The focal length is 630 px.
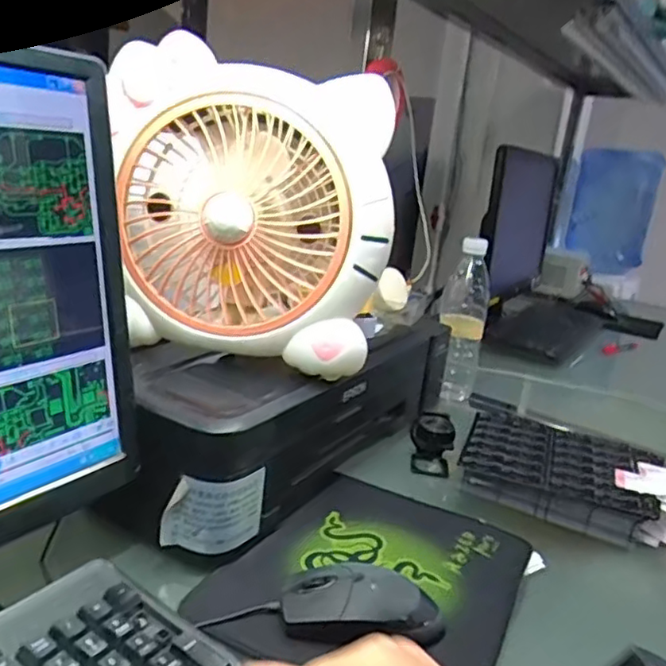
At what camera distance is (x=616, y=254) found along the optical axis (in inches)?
88.25

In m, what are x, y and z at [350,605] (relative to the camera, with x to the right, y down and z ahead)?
(0.012, 0.183, 0.425)

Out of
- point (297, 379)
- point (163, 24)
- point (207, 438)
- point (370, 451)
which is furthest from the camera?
point (163, 24)

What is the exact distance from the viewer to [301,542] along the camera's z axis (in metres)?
0.537

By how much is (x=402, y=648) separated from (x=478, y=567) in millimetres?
264

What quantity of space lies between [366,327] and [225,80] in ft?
0.983

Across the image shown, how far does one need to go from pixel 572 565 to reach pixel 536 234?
0.985m

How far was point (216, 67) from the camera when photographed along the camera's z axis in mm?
509

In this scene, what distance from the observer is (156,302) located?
21.22 inches

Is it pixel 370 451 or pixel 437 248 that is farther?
pixel 437 248

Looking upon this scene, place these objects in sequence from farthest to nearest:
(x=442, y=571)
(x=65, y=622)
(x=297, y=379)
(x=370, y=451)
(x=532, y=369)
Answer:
(x=532, y=369) → (x=370, y=451) → (x=297, y=379) → (x=442, y=571) → (x=65, y=622)

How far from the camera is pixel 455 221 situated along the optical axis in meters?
1.948

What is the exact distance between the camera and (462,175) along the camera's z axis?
1860mm

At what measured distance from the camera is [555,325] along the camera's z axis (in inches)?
50.71

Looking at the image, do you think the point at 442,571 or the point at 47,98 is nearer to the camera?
the point at 47,98

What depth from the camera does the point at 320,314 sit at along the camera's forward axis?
0.530 metres

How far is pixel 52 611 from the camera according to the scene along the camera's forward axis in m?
0.374

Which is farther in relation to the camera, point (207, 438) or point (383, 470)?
point (383, 470)

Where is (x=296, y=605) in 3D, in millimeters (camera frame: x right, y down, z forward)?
(-25, 187, 434)

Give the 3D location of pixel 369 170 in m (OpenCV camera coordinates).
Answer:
(0.030, -0.133, 0.519)

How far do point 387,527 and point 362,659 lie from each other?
0.325 metres

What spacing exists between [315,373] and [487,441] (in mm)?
226

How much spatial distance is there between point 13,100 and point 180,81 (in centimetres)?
16.0
